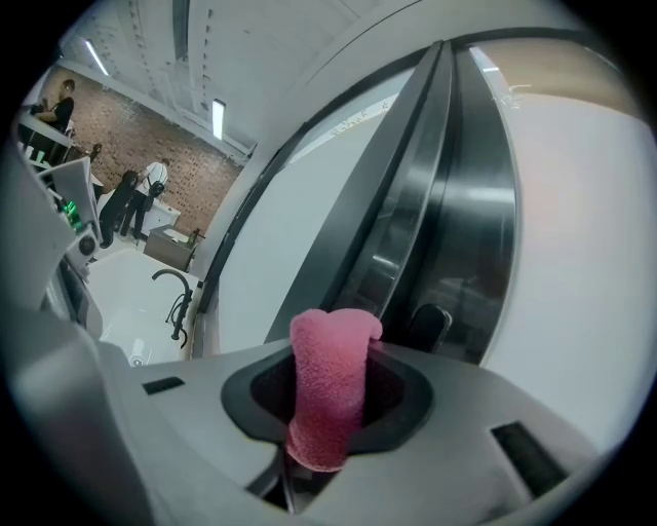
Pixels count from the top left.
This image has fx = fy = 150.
Between pixel (x=224, y=148) and the cloth at pixel (x=329, y=385), the one more in the foreground is the cloth at pixel (x=329, y=385).
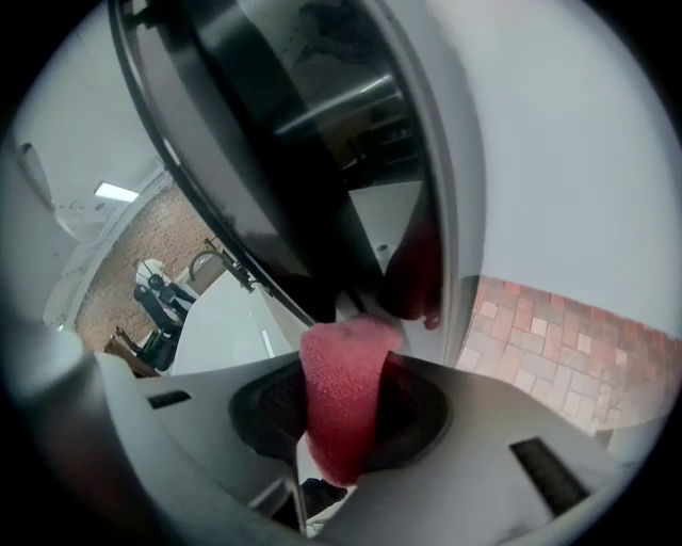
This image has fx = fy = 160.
Between pixel (x=211, y=286) and pixel (x=207, y=252), the one more in the foreground is pixel (x=207, y=252).
